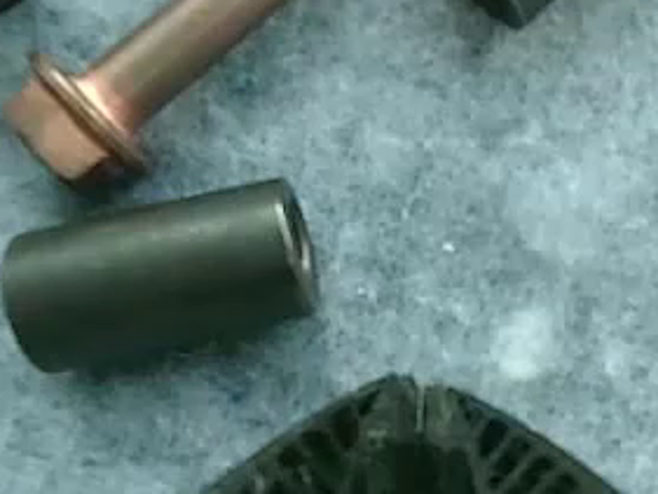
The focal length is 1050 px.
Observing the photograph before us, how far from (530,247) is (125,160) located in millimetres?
52

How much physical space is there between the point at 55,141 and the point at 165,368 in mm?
32

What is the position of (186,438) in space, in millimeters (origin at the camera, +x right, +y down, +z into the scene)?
(-18, 24, 141)

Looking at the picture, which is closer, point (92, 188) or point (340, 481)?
point (340, 481)

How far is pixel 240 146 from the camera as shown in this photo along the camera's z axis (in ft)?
0.47

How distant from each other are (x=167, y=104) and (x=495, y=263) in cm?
4.7

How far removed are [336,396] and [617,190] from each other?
0.05 m

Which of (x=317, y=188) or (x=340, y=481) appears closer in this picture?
(x=340, y=481)

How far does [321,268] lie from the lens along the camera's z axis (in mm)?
141

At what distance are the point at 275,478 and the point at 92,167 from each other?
0.05 meters

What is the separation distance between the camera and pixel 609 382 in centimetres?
13.4

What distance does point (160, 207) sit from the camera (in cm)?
13.3

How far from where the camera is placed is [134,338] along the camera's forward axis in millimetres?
131

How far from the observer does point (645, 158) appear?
13.6 cm

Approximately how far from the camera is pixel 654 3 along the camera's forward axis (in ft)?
0.45

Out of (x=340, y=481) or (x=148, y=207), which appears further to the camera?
(x=148, y=207)

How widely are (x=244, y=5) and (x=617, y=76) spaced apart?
5.0 cm

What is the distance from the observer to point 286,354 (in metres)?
0.14

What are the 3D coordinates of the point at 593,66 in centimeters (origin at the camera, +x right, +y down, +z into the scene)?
(3.5, -2.4, 13.8)

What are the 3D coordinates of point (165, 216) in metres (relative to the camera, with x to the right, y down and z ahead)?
(-0.019, -0.004, 0.131)

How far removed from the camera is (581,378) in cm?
13.4
